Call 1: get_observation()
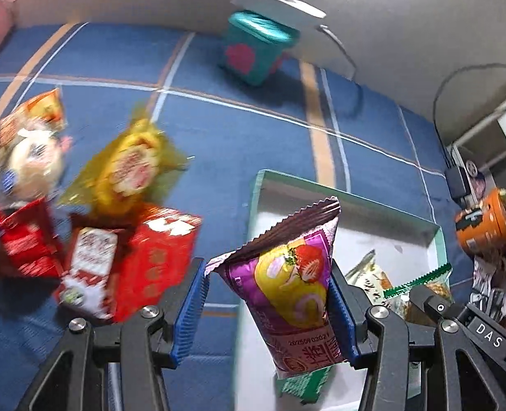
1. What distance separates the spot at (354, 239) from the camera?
269 mm
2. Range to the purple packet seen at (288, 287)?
99 mm
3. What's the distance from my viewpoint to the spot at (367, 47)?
346 mm
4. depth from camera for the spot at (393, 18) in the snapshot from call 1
282 mm
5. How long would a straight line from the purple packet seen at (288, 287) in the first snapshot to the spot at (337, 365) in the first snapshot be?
179 mm
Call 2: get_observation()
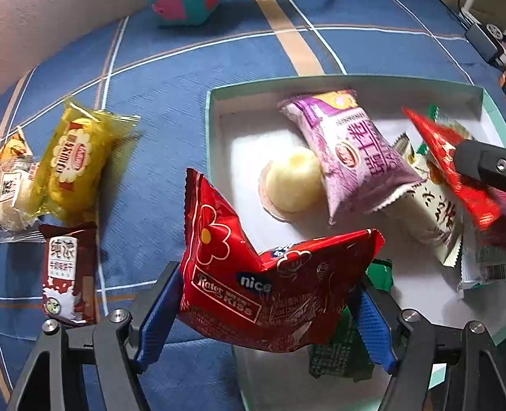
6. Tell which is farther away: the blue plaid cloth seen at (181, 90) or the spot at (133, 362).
The blue plaid cloth seen at (181, 90)
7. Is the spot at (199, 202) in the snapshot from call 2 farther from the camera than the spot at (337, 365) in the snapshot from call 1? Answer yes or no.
No
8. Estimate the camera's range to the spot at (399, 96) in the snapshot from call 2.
184 mm
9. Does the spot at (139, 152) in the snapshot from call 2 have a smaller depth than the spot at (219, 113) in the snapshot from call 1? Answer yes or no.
Yes
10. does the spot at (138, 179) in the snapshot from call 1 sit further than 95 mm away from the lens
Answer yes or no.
Yes
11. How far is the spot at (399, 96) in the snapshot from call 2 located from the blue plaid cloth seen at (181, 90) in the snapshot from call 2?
198 mm
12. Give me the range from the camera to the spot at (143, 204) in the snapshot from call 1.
206 mm
